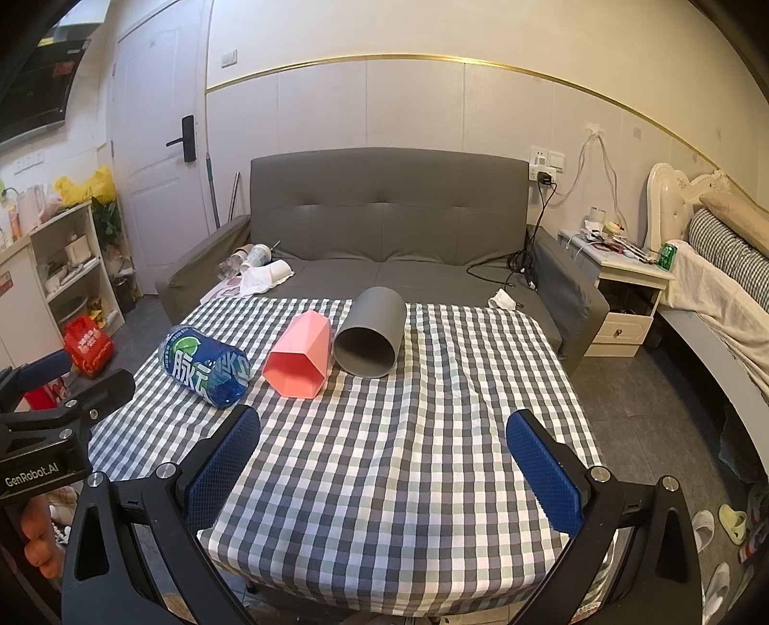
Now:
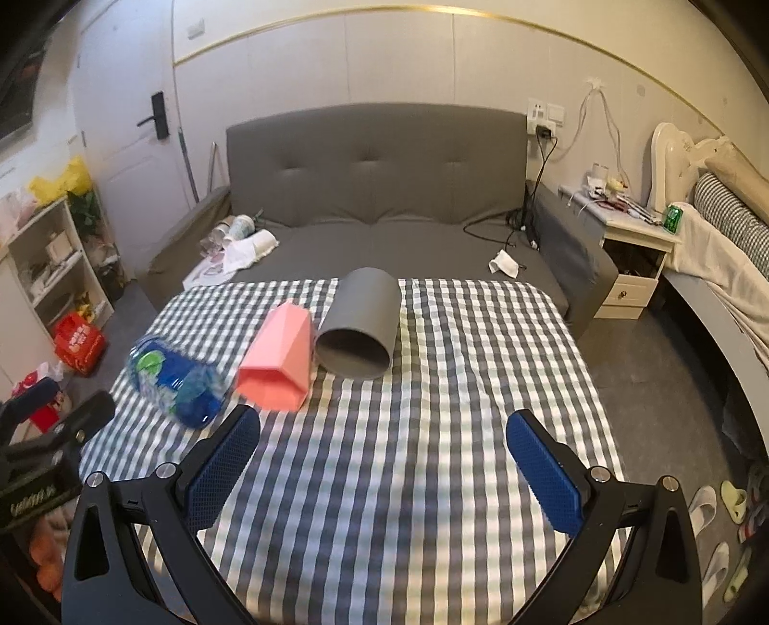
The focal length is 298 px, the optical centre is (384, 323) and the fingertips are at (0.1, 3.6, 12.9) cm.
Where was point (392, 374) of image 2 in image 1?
[396, 374]
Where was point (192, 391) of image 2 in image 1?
[218, 378]
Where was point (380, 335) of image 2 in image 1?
[390, 337]
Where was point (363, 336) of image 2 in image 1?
[375, 336]
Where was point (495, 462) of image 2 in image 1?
[482, 446]
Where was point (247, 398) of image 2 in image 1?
[270, 384]
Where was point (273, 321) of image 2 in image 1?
[298, 323]
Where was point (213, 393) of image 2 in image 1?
[238, 381]
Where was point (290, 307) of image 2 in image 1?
[313, 313]
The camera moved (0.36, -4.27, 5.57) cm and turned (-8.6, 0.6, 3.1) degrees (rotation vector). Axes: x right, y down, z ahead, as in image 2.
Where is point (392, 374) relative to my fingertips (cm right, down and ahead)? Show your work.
Same point in image 1: (396, 374)
Lens distortion: small
With the camera's turn undone = (396, 374) rotated by (8.6, -0.6, -3.1) degrees = (394, 328)
Disparity in y = 328 − 374 = -46 px
Pixels from centre = 328 − 323 = 5 px
Depth = (focal length × move down − pixels from centre × move ahead) / disparity = (298 × (-4.27) − 5 × 5.57) / (-46) = (-1272.46 − 27.85) / (-46) = -1300.31 / (-46) = 28.3 cm
Right of the camera ≈ 0.7 cm
Down from the camera ≈ 5.0 cm
From the fingertips = (right, down, depth) − fingertips = (0.7, 5.0, 28.3) − (0.1, 3.6, 12.9) = (0.6, 1.4, 15.4) cm
Between the fingers? no
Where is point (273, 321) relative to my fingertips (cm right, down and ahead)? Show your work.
Same point in image 1: (298, 323)
Lens distortion: small
With the camera's turn undone = (298, 323) rotated by (8.6, -0.6, -3.1) degrees = (293, 283)
Disparity in y = 283 − 321 = -38 px
Pixels from centre = 283 − 323 = -40 px
Depth = (focal length × move down − pixels from centre × move ahead) / disparity = (298 × (-4.27) − (-40) × 5.57) / (-38) = (-1272.46 − (-222.8)) / (-38) = -1049.66 / (-38) = 27.6 cm
Right of the camera ≈ -10.8 cm
Down from the camera ≈ -0.2 cm
From the fingertips = (right, down, depth) − fingertips = (-10.8, -0.2, 27.6) − (0.1, 3.6, 12.9) = (-10.9, -3.8, 14.7) cm
Between the fingers? no
